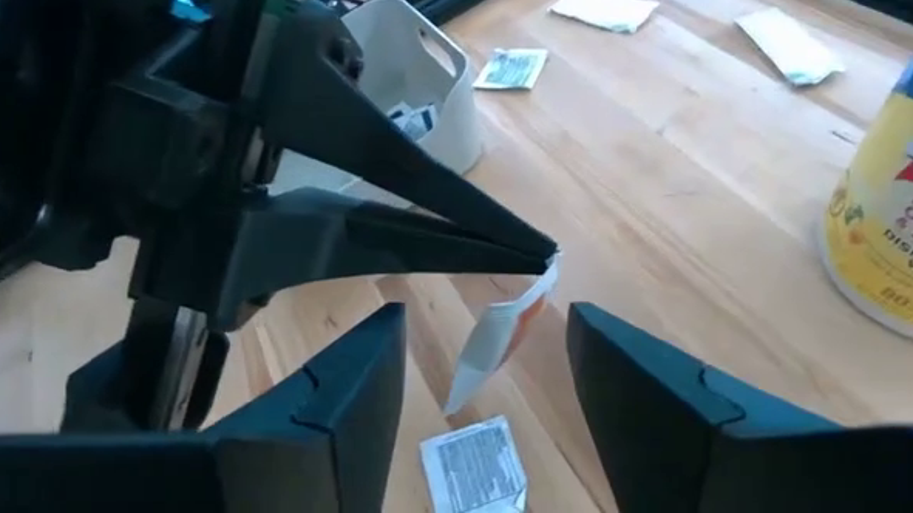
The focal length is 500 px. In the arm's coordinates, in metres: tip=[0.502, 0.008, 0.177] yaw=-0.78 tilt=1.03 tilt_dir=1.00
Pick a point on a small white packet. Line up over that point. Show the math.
Small white packet: at (802, 57)
Going straight down, the gripper lands at: (583, 476)
Gap right in the picture ≈ 0.190 m
Gap up in the picture ≈ 0.257 m
Picture right, in the arm's axes = (cos(yaw), sin(yaw)) = (cos(-0.78), sin(-0.78)) = (0.711, -0.703)
Picture up, in the arm's axes = (-sin(yaw), cos(yaw)) = (0.703, 0.711)
Move = gap right × picture right + gap up × picture up = 0.190 × (0.711, -0.703) + 0.257 × (0.703, 0.711) = (0.316, 0.049) m
Target = tip + move = (0.502, 0.008) + (0.316, 0.049) = (0.818, 0.057) m
Length of the move = √(0.316² + 0.049²) = 0.320 m
Lined up to begin with (within 0.02 m)? 0.320 ≥ 0.02, so no
